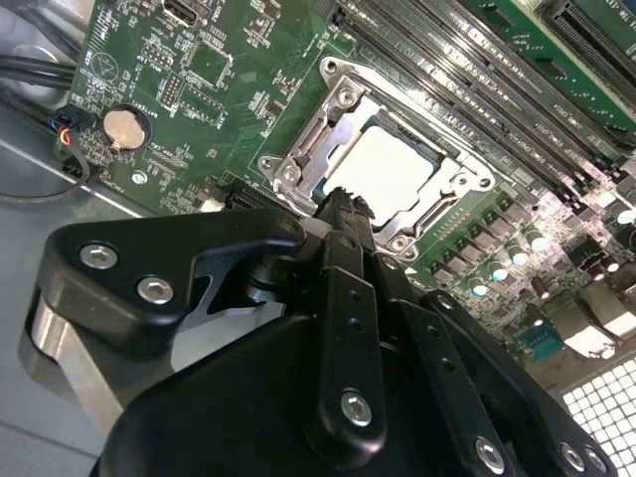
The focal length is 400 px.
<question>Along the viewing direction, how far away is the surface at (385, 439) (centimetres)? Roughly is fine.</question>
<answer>7cm.</answer>
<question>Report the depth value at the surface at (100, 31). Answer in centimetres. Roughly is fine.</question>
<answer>17cm.</answer>
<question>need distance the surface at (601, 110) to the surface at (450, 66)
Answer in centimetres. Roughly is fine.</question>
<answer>6cm.</answer>
